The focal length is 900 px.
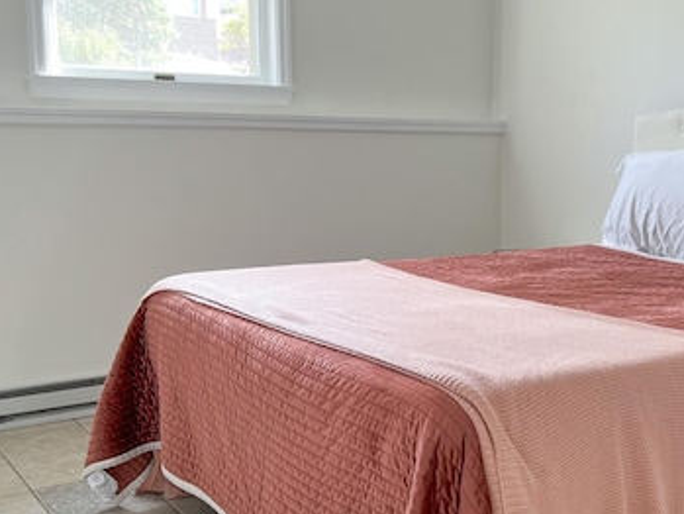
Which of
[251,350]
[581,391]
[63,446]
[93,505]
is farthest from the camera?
[63,446]

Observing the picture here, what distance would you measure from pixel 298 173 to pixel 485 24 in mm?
1247

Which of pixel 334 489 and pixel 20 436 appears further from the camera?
pixel 20 436

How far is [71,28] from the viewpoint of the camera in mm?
3534

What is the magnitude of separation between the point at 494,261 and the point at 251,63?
1.52 meters

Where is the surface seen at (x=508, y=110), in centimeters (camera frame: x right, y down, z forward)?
(81, -71, 435)

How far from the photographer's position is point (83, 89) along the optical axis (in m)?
3.50

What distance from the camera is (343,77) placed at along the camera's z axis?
4000mm

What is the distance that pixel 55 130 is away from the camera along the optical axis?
11.3 feet

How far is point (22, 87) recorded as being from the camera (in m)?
3.41

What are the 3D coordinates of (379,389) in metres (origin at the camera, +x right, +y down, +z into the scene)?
(0.07, 0.23, 1.57)

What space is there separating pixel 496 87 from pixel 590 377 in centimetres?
308

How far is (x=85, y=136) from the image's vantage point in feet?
11.4

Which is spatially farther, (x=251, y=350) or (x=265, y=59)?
(x=265, y=59)

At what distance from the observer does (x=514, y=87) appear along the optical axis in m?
4.29

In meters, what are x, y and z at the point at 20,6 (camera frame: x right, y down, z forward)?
(-1.13, -0.89, 3.37)

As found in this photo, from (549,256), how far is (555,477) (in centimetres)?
173

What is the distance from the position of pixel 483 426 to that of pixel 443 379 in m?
0.14

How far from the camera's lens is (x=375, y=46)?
4.06 meters

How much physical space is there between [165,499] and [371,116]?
2.01m

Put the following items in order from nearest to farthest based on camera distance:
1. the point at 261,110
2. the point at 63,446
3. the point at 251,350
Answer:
the point at 251,350
the point at 63,446
the point at 261,110

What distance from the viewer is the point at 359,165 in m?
4.03

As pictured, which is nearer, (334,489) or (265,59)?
(334,489)
